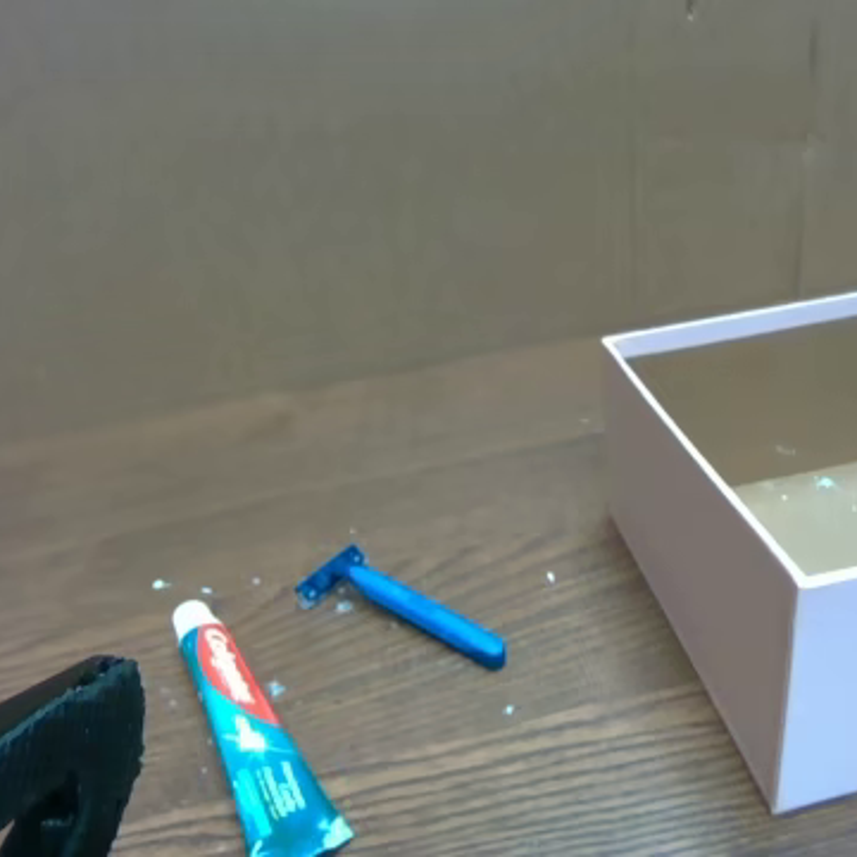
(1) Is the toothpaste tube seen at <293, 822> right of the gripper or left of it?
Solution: left
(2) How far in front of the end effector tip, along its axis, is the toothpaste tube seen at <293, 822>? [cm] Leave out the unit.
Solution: 10.8
